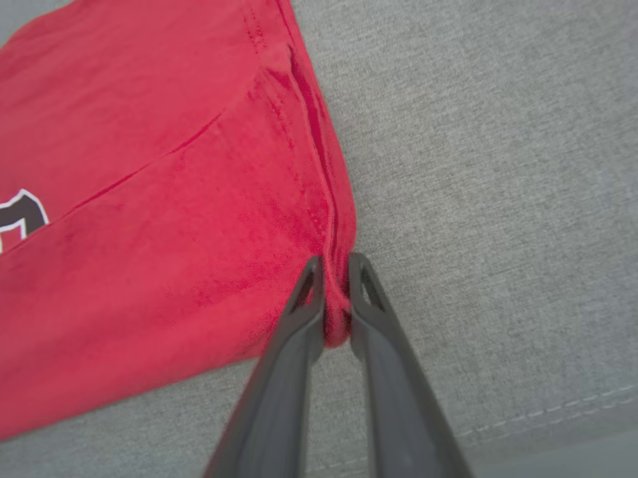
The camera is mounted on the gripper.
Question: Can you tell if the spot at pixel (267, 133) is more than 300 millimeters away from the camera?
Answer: No

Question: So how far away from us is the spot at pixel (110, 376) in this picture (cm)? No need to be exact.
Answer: 14 centimeters

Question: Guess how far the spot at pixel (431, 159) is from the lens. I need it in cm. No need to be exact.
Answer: 13 centimeters

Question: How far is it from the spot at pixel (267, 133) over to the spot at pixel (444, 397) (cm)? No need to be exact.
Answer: 12 centimeters

